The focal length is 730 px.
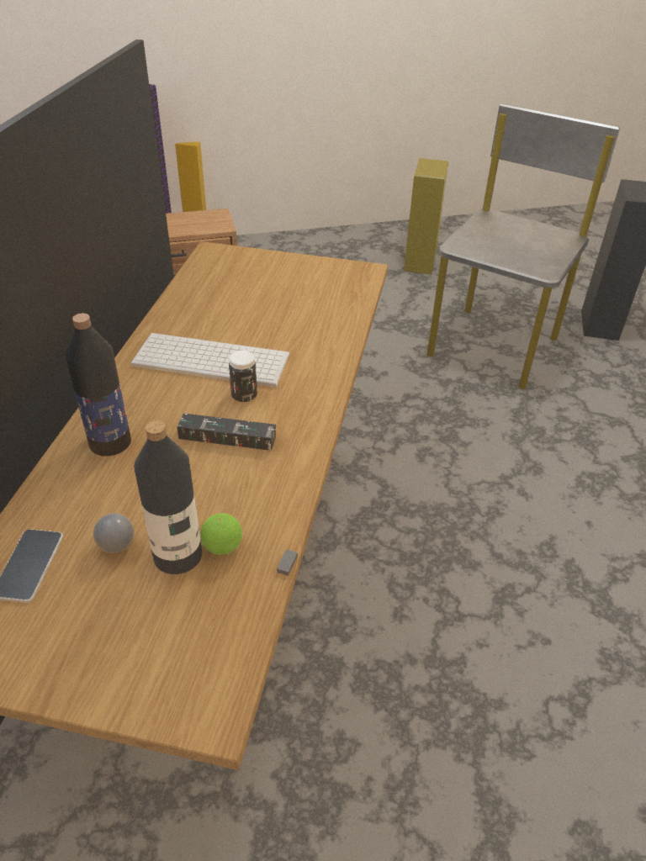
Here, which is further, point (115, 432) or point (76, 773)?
point (76, 773)

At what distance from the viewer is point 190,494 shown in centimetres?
119.9

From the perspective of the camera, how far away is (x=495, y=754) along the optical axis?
1.69 m

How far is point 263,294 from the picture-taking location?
6.569 feet

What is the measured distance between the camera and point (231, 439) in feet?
5.02

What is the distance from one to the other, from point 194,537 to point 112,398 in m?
0.36

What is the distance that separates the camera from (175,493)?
45.76 inches

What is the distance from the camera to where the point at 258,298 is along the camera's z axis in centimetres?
198.5

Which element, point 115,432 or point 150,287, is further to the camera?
point 150,287

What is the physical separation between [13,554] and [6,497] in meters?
0.33

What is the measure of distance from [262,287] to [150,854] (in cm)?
140.1

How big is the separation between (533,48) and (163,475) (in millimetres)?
3124

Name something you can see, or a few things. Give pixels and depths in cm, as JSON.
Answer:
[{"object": "jar", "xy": [242, 376], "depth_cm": 159.7}, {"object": "bottle", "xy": [168, 502], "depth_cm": 116.8}]

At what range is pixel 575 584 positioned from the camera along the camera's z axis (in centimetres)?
205.9

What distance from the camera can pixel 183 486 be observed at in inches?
45.98

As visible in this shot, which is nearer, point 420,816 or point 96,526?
point 96,526

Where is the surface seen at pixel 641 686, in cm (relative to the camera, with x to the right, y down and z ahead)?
(80.2, 64.5, 182.9)

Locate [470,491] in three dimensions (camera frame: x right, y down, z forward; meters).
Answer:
(0.473, 0.195, 2.323)
